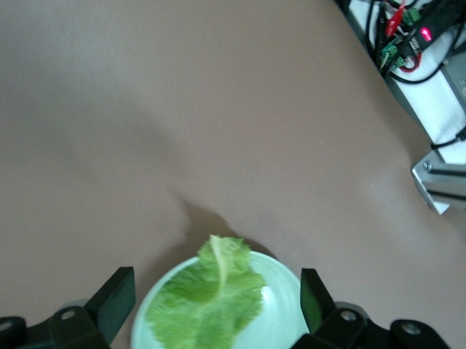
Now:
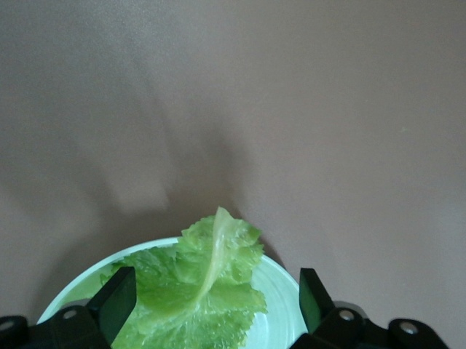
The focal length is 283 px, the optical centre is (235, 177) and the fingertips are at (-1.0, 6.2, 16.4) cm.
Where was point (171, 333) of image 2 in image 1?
[212, 314]
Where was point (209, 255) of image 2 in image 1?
[217, 261]
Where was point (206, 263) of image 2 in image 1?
[218, 266]
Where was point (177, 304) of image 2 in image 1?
[209, 295]
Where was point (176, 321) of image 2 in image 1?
[212, 306]
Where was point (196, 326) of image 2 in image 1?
[226, 305]
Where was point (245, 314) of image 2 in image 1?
[255, 290]
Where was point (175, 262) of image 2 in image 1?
[201, 271]
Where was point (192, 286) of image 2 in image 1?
[215, 282]
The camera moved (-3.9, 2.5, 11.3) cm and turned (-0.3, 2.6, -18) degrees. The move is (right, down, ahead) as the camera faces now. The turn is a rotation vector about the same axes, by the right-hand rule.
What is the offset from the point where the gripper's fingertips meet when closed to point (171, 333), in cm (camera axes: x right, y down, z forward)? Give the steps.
Match in image 1: (212, 314)
Lens distortion: small
Without the rotation = (212, 314) rotated by (0.3, -2.6, 18) degrees = (158, 297)
Shift in y = 297 - 333 = -36 px
Pixels from centre = 297 - 177 = 120 px
Depth = (focal length * move down - pixels from centre * move ahead) / shift = (283 * 2.5 - 120 * 11.3) / (-36) = (707.5 - 1356) / (-36) = -648.5 / (-36) = 18.0 cm
Right of the camera = (x - centre x) * depth / focal length = (171 - 235) * 18.0 / 283 = -4.1 cm
Down from the camera = (y - centre y) * depth / focal length = (333 - 177) * 18.0 / 283 = 9.9 cm
Offset = (right, down, depth) - fingertips = (-4.1, 9.9, 18.0) - (-1.0, 6.2, 16.4) = (-3.1, 3.7, 1.6) cm
Between the fingers? no
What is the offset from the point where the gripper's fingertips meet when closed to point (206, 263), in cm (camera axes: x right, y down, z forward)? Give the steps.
Match in image 1: (218, 266)
Lens distortion: small
Without the rotation = (218, 266) rotated by (0.3, -2.6, 18) degrees = (179, 253)
Shift in x = 179 - 206 = -27 px
Pixels from centre = 179 - 235 = -56 px
Depth = (focal length * move right - pixels from centre * move ahead) / shift = (283 * (-3.9) - (-56) * 11.3) / (-27) = (-1103.7 - (-632.8)) / (-27) = -470.9 / (-27) = 17.4 cm
Right of the camera = (x - centre x) * depth / focal length = (206 - 235) * 17.4 / 283 = -1.8 cm
Down from the camera = (y - centre y) * depth / focal length = (263 - 177) * 17.4 / 283 = 5.3 cm
Offset = (right, down, depth) - fingertips = (-1.8, 5.3, 17.4) - (-1.0, 6.2, 16.4) = (-0.8, -0.9, 1.0) cm
Between the fingers? maybe
